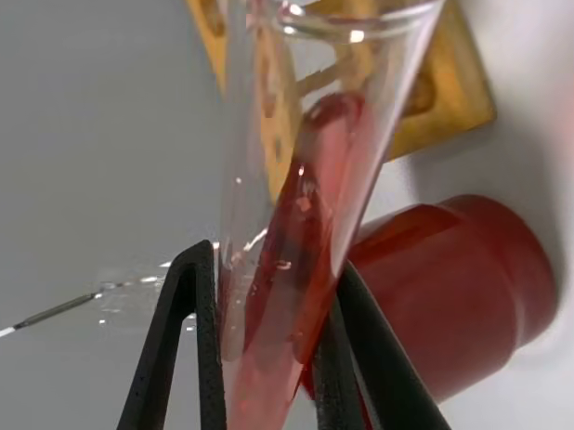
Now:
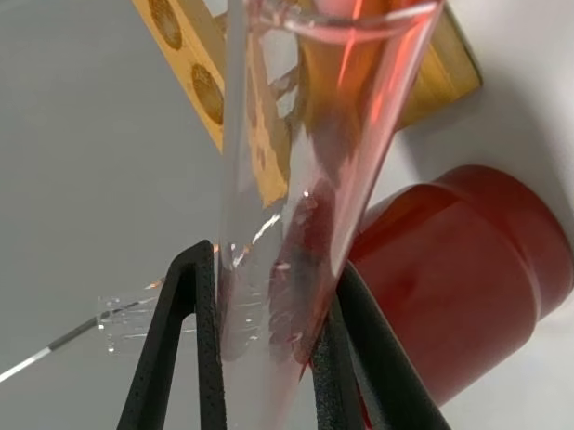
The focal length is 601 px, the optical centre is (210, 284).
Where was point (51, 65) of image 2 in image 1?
[68, 46]
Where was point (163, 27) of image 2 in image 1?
[208, 14]
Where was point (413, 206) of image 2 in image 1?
[413, 224]
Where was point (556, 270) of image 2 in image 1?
[540, 302]
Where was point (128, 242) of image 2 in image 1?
[117, 232]
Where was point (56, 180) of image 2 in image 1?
[55, 159]
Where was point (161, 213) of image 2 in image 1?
[153, 208]
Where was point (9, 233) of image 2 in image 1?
[0, 204]
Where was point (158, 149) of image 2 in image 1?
[160, 146]
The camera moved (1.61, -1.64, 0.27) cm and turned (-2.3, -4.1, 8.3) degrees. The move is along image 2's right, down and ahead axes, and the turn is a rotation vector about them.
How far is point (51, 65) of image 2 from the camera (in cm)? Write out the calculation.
Same point in image 1: (68, 46)
Lens distortion: small
Corrected for the turn = (68, 46) rotated by (2.3, 4.1, -8.3) degrees = (76, 42)
Disparity in x = 76 − 51 = 25 px
Pixels from centre = 76 − 210 = -134 px
Depth = (focal length × move right − pixels from centre × move ahead) ÷ disparity = (601 × 1.61 − (-134) × 0.27) ÷ 25 = (967.61 − (-36.18)) ÷ 25 = 1003.79 ÷ 25 = 40.2 cm
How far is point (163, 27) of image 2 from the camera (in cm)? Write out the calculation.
Same point in image 1: (208, 14)
Lens distortion: small
Corrected for the turn = (208, 14) rotated by (2.3, 4.1, -8.3) degrees = (210, -15)
Disparity in x = 210 − 163 = 47 px
Pixels from centre = 210 − 210 = 0 px
Depth = (focal length × move right − pixels from centre × move ahead) ÷ disparity = (601 × 1.61 − 0 × 0.27) ÷ 47 = (967.61 − 0) ÷ 47 = 967.61 ÷ 47 = 20.6 cm
